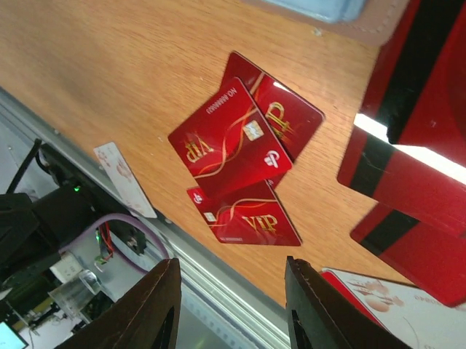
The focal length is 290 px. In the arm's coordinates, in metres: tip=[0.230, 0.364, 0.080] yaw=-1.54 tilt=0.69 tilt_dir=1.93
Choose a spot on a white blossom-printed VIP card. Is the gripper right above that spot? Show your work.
White blossom-printed VIP card: at (113, 163)
Going straight down, the gripper lands at: (321, 173)
Error right in the picture ~ -0.203 m
Error up in the picture ~ -0.083 m (measured parallel to the ground, though from here the point appears above the landing spot)
Picture right, in the arm's axes = (cos(yaw), sin(yaw)) = (cos(-1.54), sin(-1.54)) = (0.031, -1.000)
Picture up, in the arm's axes = (-sin(yaw), cos(yaw)) = (1.000, 0.031)
Move = error right * picture right + error up * picture up = -0.203 * (0.031, -1.000) + (-0.083) * (1.000, 0.031) = (-0.089, 0.200) m
Target = tip + move = (0.230, 0.364) + (-0.089, 0.200) = (0.141, 0.564) m
Distance to move = sqrt((-0.089)**2 + 0.200**2) = 0.219 m
Lined up (within 0.02 m)? 0.219 >= 0.02, so no
